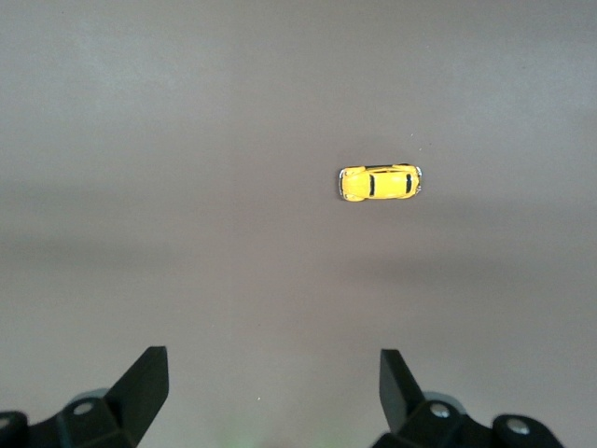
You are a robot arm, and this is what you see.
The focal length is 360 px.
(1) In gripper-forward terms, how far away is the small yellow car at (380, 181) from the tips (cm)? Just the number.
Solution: 32.8
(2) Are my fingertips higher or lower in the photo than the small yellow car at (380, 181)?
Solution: Lower
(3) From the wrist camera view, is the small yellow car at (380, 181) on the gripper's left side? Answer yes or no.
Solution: No
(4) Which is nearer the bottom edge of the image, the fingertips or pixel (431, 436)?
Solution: Pixel (431, 436)
